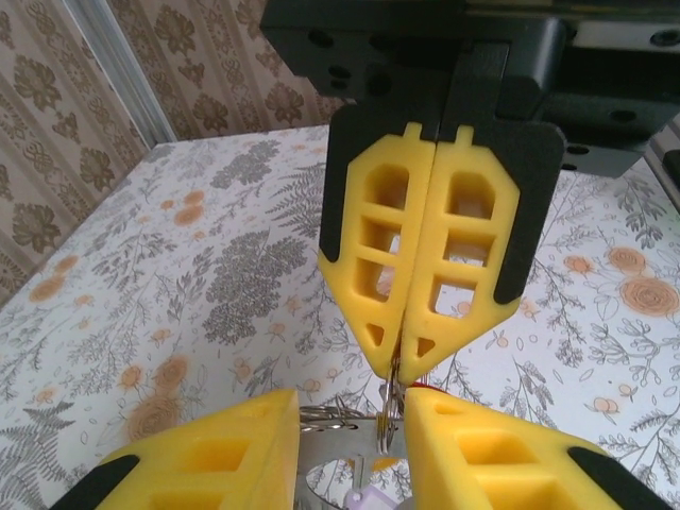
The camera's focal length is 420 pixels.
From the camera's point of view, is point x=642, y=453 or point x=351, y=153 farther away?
Point x=642, y=453.
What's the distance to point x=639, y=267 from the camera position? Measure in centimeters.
Roughly 33.9 cm.
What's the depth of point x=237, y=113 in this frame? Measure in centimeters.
Roughly 72.4 cm.
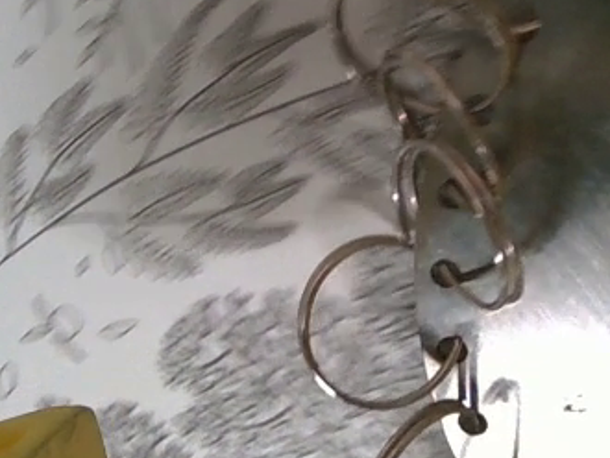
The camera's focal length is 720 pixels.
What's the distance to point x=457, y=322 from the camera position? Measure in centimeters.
Roughly 10.2 cm.
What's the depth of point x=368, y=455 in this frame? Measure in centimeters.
Roughly 11.5 cm.
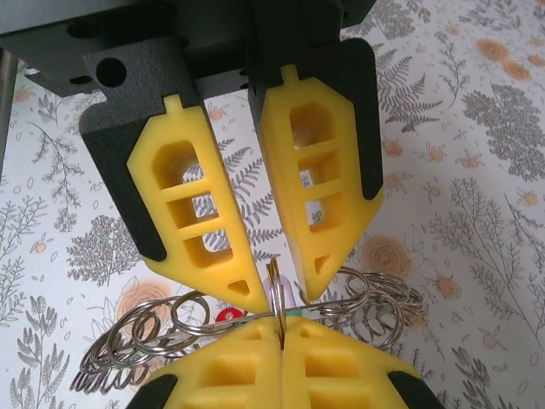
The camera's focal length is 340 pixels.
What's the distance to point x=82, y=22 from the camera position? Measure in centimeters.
Roughly 6.9 cm.
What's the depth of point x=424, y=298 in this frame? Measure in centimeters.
Roughly 26.9 cm.
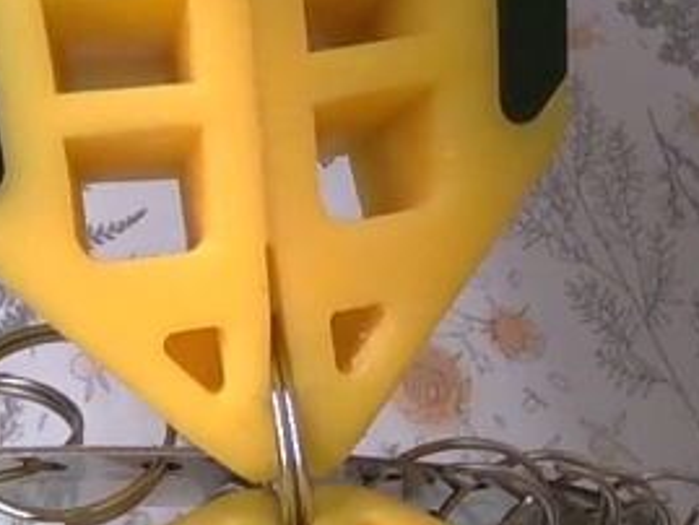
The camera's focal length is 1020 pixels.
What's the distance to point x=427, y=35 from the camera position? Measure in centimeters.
Roughly 8.0 cm.
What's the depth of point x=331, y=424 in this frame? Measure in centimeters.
Roughly 8.9 cm.
